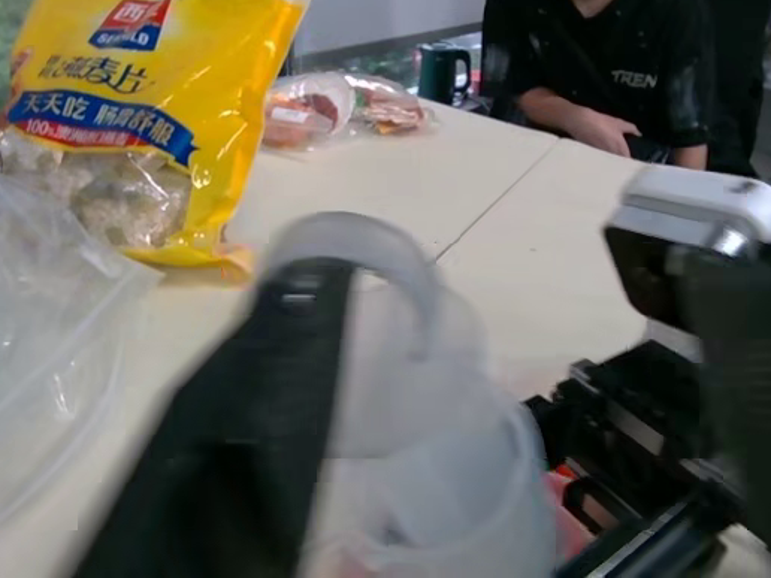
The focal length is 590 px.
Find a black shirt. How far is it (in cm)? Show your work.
Position in the image: (637, 63)
Edges: (484, 47), (711, 47)
Span in pixels = 711 - 484 = 227 px
Real span ≈ 39.3 cm
Depth = focal length · real span / span in pixels = 590 · 39.3 / 227 = 102.1 cm
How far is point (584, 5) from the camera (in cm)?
97.8
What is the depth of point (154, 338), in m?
0.378
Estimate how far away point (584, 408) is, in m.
0.177
